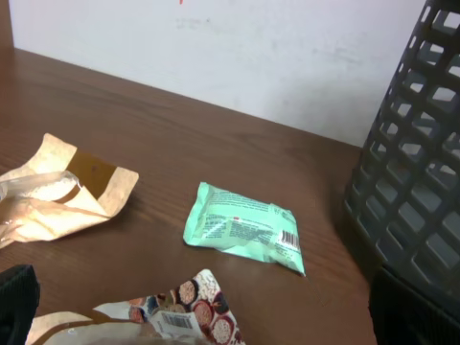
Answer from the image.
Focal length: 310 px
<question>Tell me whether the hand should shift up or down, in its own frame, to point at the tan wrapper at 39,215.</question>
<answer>For pointing at the tan wrapper at 39,215, the required vertical shift in the gripper's frame is down.</answer>
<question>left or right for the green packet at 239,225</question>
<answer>Right, that's it.</answer>
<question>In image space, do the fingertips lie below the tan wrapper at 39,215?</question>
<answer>Yes.</answer>
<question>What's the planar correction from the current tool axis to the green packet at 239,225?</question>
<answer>The gripper should go 5.3 cm to the right and 10.8 cm down.</answer>
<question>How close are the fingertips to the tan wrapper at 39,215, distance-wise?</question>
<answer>It's 22.0 cm.</answer>
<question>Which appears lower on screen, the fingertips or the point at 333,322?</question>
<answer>In the photo, the point at 333,322 appears lower than the fingertips.</answer>
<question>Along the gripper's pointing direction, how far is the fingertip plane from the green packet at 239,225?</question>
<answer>It's 18.0 cm.</answer>
